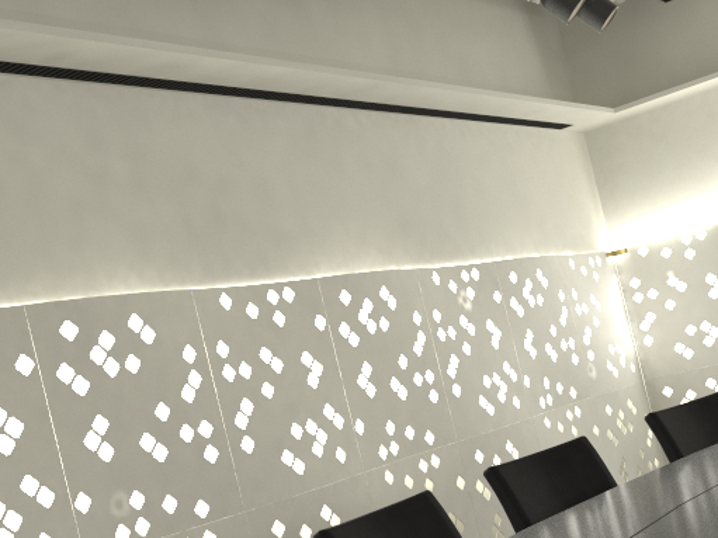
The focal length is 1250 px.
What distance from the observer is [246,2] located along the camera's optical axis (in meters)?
4.26

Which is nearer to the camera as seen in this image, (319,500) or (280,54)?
(319,500)

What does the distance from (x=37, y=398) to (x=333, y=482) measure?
1106 millimetres

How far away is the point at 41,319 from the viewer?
10.3 feet

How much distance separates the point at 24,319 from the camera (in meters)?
3.10

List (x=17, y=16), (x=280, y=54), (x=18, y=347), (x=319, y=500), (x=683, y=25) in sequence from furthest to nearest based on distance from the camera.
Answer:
(x=683, y=25), (x=280, y=54), (x=319, y=500), (x=17, y=16), (x=18, y=347)

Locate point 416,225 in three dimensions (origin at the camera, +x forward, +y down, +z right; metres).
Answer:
(4.77, -0.16, 0.22)

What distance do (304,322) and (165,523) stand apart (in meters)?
0.91

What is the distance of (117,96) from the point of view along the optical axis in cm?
365

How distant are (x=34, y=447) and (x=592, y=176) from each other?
151 inches

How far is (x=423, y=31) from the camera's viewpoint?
518cm

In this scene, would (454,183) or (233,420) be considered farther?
(454,183)

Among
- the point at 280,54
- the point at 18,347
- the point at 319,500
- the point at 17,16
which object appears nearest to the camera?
the point at 18,347

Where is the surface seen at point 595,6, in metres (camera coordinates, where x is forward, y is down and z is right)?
(3.67, -0.76, 0.69)

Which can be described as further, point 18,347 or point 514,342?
point 514,342

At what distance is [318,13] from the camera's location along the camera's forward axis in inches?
181

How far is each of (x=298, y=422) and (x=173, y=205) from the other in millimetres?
746

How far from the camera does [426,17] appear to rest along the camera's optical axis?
5228mm

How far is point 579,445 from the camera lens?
128 inches

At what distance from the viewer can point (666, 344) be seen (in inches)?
231

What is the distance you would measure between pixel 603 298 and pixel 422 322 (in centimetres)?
162

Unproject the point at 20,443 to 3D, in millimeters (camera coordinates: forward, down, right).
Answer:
(2988, 415, -802)

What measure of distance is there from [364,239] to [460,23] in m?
1.44
